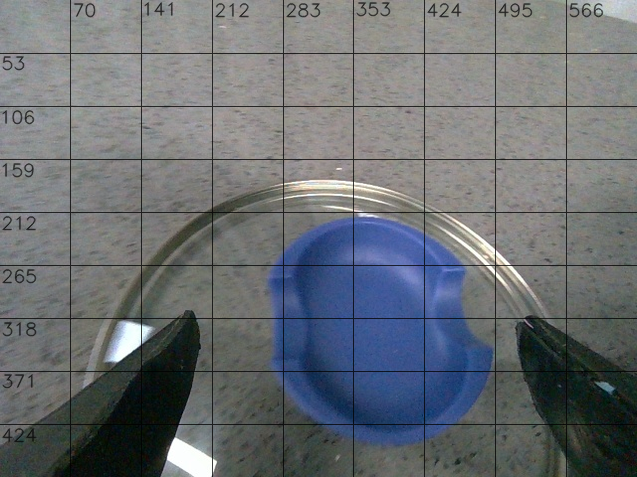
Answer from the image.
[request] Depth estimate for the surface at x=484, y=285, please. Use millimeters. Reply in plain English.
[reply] Roughly 168 mm from the viewpoint.
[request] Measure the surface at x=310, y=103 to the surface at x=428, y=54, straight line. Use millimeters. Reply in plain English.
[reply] Approximately 112 mm.
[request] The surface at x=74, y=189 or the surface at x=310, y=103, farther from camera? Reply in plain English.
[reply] The surface at x=310, y=103 is deeper.
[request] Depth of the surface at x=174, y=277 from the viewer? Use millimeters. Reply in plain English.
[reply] About 154 mm.
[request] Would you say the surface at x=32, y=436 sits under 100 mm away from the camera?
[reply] yep
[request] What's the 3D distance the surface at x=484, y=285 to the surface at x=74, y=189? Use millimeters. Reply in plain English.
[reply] The distance is about 186 mm.
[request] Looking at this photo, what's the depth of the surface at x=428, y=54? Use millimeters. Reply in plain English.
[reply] The surface at x=428, y=54 sits about 283 mm away.
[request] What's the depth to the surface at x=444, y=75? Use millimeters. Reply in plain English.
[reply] Roughly 268 mm from the viewpoint.
